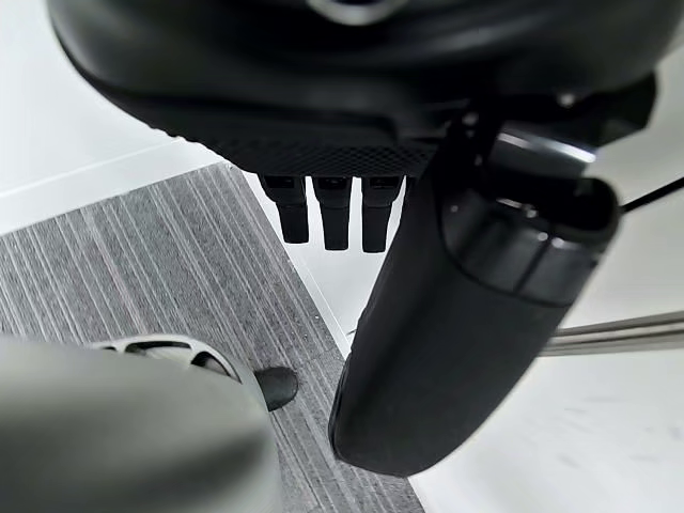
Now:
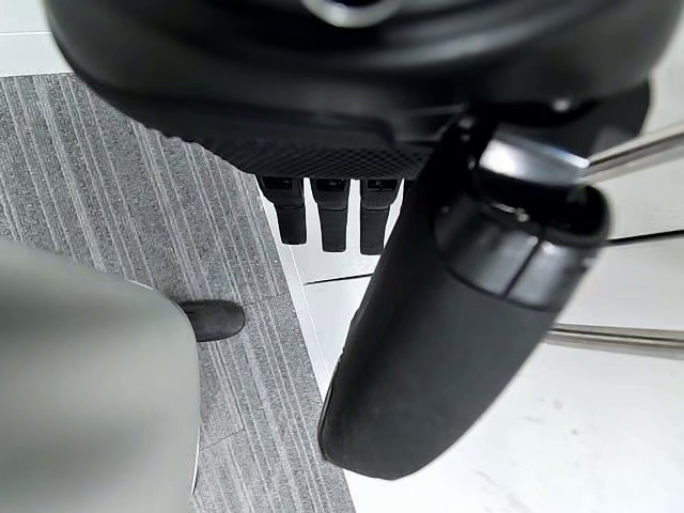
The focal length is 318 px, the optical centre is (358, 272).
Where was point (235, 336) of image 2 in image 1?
[291, 402]
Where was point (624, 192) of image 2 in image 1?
hidden
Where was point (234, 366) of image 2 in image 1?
[296, 435]
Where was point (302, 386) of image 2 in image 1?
hidden
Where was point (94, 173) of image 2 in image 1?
[143, 276]
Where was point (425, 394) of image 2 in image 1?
on the gripper
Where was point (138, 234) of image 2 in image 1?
[187, 321]
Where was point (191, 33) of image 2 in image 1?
on the gripper
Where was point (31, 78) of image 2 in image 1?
[80, 209]
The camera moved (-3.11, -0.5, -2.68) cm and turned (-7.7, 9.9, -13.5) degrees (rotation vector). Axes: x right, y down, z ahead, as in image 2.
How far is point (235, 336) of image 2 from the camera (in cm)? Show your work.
Match in image 1: (291, 402)
Lens distortion: small
With the camera's turn undone = (291, 402) rotated by (7.7, -9.9, 13.5) degrees = (211, 335)
Disparity in x = 211 - 235 = -24 px
Pixels from centre = 211 - 358 = -147 px
Depth = (focal length * move right - pixels from centre * move ahead) / disparity = (318 * (-3.11) - (-147) * (-2.68)) / (-24) = (-988.98 - 393.96) / (-24) = -1382.94 / (-24) = 57.6 cm
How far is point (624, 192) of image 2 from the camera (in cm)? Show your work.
Match in image 1: hidden, so can't triangulate
Estimated depth ~ 11.7 cm
